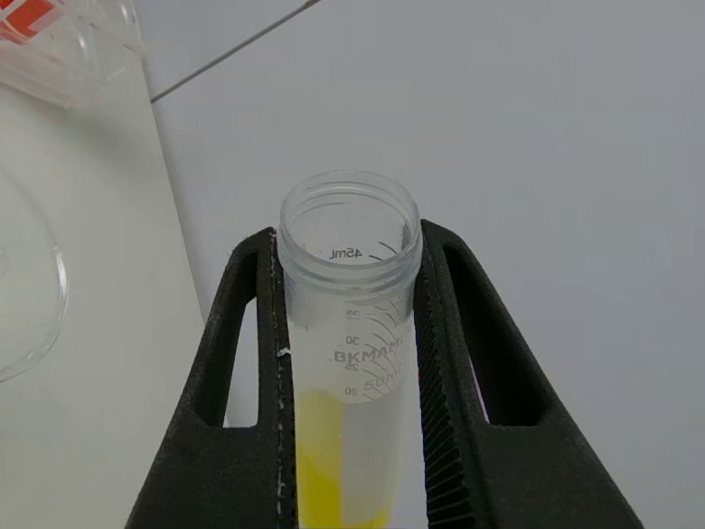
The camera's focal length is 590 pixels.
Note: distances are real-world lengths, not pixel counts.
Straight-line distance, the point at (476, 81) to the point at (123, 417): 29.8 centimeters.
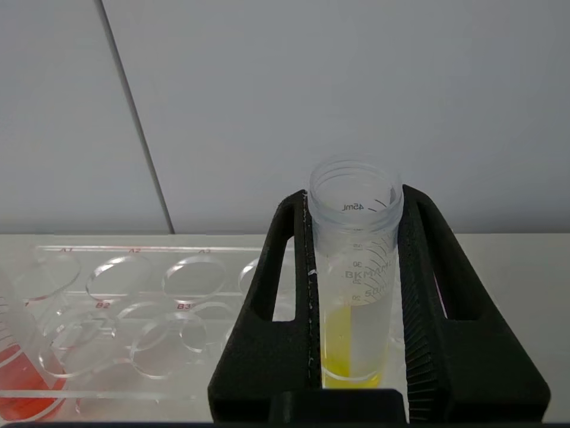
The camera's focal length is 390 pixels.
Straight-line distance, the yellow test tube at (353, 280) to the point at (206, 329): 14.3 centimeters.
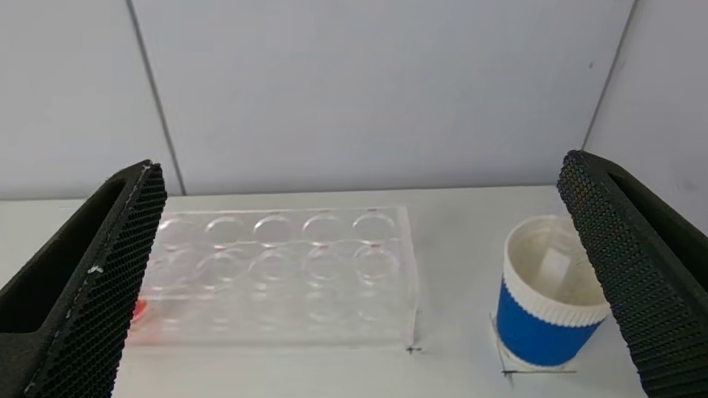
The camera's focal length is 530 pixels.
Straight-line distance, the blue paper cup at (547, 300) to the point at (295, 253): 19.8 centimeters.
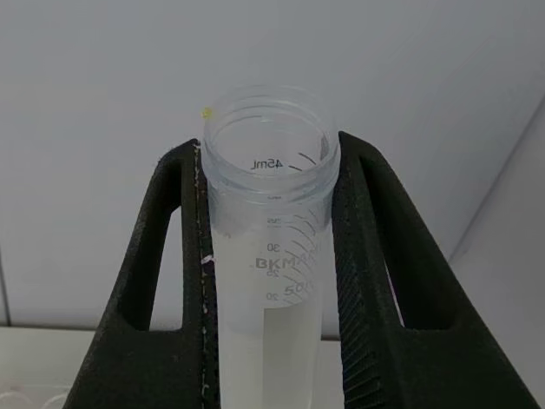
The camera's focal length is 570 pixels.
Straight-line distance, the point at (16, 352) to the point at (99, 266): 10.6 centimeters.
